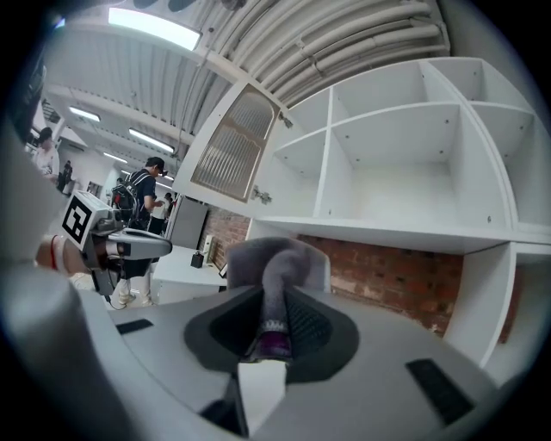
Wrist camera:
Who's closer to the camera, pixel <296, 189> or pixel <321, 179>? Pixel <321, 179> is the nearer one.
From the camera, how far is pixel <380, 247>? 41.1 cm or so.
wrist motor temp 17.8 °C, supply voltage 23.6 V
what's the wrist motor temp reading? The wrist motor temperature is 17.8 °C.
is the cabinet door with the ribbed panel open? Yes, it's open.
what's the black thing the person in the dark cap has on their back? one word Backpack
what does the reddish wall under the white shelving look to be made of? Brick
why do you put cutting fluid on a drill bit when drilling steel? It cools and lubricates the bit so it cuts better and lasts longer.
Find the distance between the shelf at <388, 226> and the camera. About 18.9 cm from the camera.
